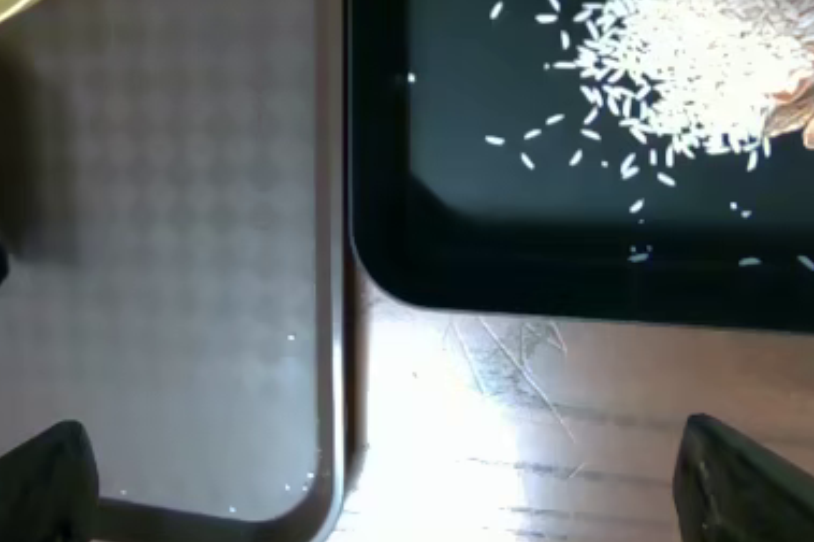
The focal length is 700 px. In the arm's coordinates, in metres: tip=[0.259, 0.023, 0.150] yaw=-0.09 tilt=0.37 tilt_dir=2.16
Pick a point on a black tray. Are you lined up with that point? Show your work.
Black tray: pixel (490, 237)
Going straight down, the gripper lands at: (481, 262)
Gap right in the picture ≈ 0.003 m
Gap up in the picture ≈ 0.008 m
Picture right, in the arm's axes = (cos(yaw), sin(yaw)) = (cos(-0.09), sin(-0.09)) = (0.996, -0.090)
Picture up, in the arm's axes = (-sin(yaw), cos(yaw)) = (0.090, 0.996)
Move = gap right × picture right + gap up × picture up = 0.003 × (0.996, -0.090) + 0.008 × (0.090, 0.996) = (0.004, 0.008) m
Goal = tip + move = (0.259, 0.023) + (0.004, 0.008) = (0.263, 0.031) m
Distance to move = √(0.004² + 0.008²) = 0.009 m
Lined up (within 0.02 m)? 0.009 < 0.02, so yes
